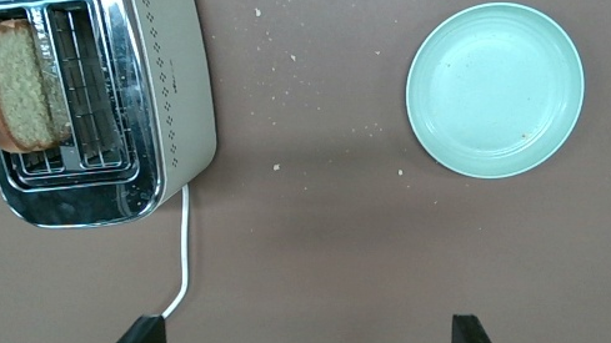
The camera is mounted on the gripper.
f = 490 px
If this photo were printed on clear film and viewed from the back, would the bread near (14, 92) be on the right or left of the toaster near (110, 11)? Right
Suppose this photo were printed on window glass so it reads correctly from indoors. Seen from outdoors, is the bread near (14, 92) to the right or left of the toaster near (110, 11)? Right
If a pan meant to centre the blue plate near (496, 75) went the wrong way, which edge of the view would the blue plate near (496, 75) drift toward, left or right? Right
